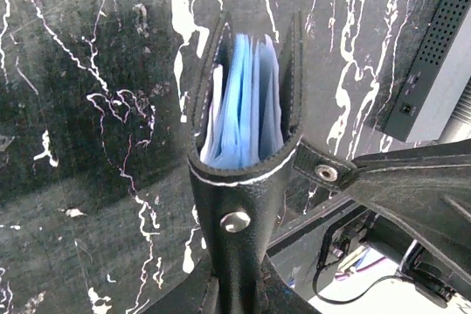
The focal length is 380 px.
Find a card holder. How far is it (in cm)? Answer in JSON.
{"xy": [238, 195], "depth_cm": 8.0}
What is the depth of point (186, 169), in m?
0.212
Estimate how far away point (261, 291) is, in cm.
9.9
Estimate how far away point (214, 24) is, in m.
0.176
